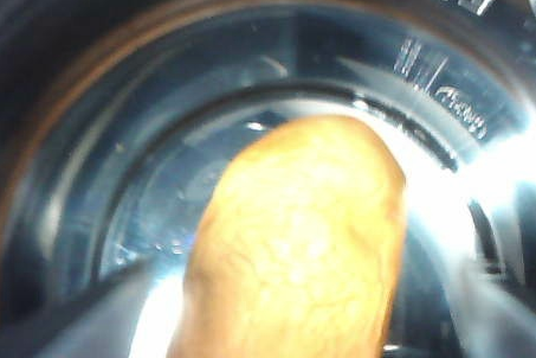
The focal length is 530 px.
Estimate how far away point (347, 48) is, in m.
0.176
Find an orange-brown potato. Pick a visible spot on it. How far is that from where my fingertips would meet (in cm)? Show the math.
Where the fingertips would meet: pixel (307, 269), depth ≈ 13.4 cm
Orange-brown potato: pixel (298, 251), depth ≈ 10.5 cm
Ahead = object depth - fingertip depth = 10.5 - 13.4 = -2.9 cm
Right of the fingertips ≈ -0.2 cm
Down from the fingertips ≈ -0.9 cm
Distance = √(ahead² + right² + down²) = √((-2.9)² + (-0.2)² + (-0.9)²) = 3.0 cm
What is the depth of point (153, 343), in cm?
10.1
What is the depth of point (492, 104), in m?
0.167
